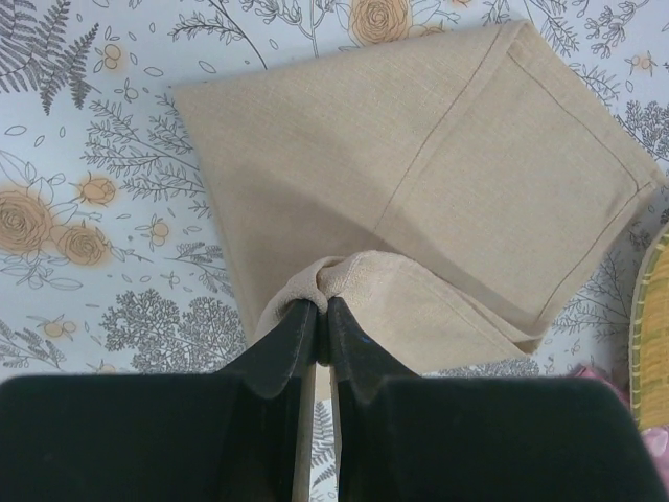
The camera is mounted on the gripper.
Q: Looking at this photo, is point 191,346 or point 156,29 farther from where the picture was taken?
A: Point 191,346.
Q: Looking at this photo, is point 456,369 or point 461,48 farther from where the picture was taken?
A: Point 456,369.
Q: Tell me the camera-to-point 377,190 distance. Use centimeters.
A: Roughly 28.4 cm.
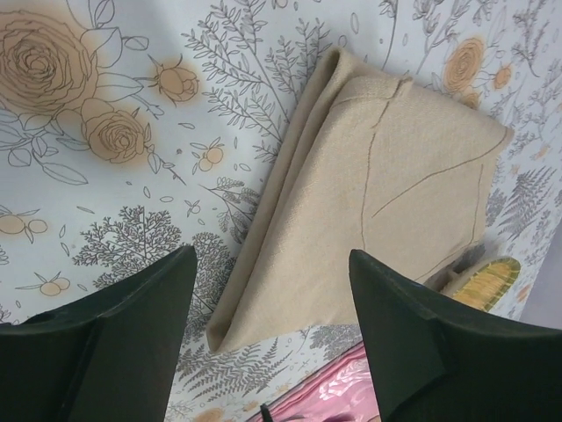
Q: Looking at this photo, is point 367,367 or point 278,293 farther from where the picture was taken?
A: Point 367,367.
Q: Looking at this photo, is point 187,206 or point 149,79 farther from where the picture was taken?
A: Point 187,206.
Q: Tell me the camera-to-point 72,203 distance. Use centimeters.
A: Roughly 17.4 cm.
